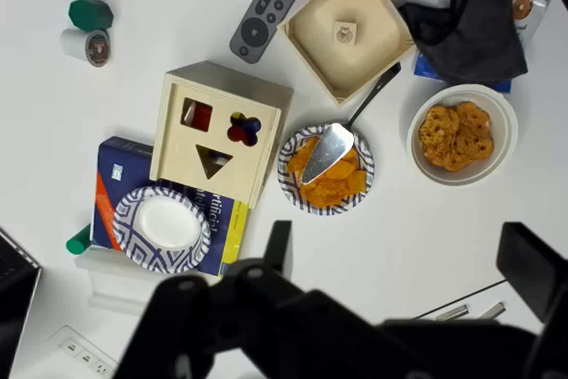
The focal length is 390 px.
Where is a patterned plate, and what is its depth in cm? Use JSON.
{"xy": [163, 263], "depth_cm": 63.8}
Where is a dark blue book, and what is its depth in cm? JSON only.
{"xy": [221, 210], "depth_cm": 61.3}
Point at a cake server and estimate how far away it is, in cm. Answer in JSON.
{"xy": [326, 153], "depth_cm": 58.0}
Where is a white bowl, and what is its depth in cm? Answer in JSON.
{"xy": [502, 155], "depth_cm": 55.6}
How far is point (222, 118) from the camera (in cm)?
47.0
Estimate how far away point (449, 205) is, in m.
0.65
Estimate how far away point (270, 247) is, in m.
0.13
